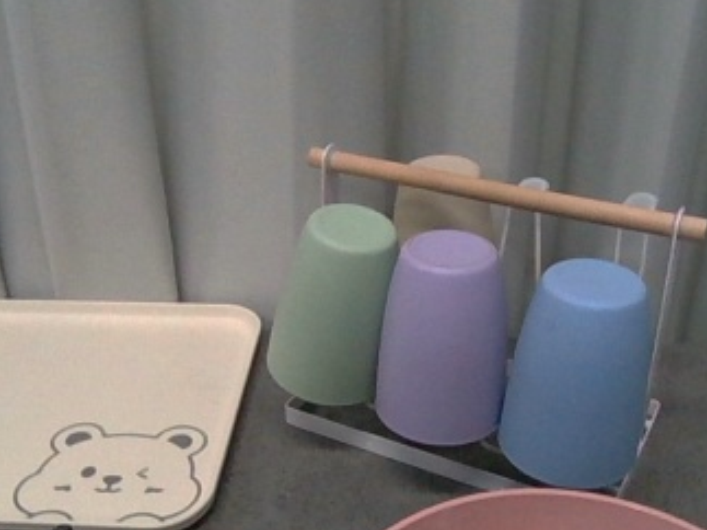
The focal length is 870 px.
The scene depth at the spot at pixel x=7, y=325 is seven hundred twenty-four millimetres.
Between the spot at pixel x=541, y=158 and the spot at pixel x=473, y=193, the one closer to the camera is the spot at pixel x=473, y=193.
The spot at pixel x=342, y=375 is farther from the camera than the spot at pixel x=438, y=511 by one hundred fifty millimetres.
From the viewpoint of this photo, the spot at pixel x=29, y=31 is six hundred fifteen millimetres away.
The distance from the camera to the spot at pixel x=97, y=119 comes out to six hundred fifty-one millimetres.
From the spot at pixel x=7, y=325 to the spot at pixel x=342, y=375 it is three hundred forty-seven millimetres.
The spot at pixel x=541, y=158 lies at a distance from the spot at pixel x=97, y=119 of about three hundred thirty-six millimetres.
